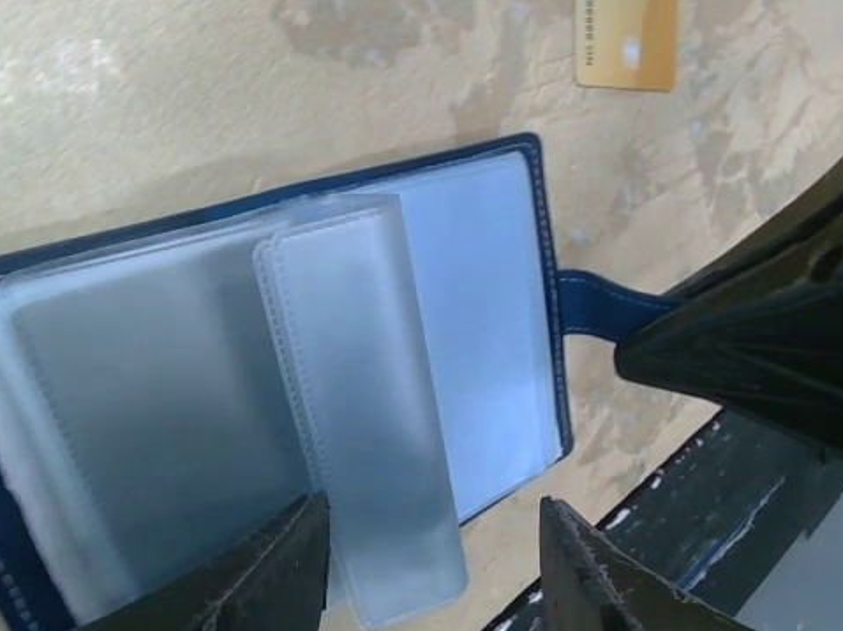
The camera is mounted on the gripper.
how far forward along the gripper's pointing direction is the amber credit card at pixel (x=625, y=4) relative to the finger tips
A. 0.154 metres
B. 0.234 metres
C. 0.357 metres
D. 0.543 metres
A
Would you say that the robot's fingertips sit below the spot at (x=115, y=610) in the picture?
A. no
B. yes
A
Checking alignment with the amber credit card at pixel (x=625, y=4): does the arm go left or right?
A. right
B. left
A
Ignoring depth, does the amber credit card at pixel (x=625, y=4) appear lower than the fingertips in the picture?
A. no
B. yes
A
